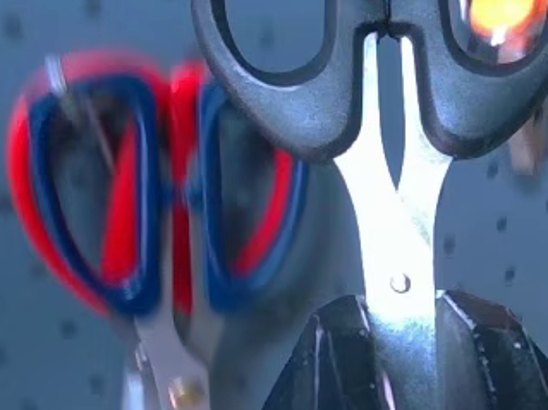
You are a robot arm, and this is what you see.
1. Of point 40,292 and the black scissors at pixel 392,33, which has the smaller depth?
black scissors at pixel 392,33
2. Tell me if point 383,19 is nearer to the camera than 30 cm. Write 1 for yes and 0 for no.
1
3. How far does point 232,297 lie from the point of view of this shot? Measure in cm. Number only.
22.8
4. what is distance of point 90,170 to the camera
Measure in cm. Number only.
22.6
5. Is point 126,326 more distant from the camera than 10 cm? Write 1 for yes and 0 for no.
1
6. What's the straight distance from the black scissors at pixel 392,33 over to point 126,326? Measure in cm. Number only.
17.1
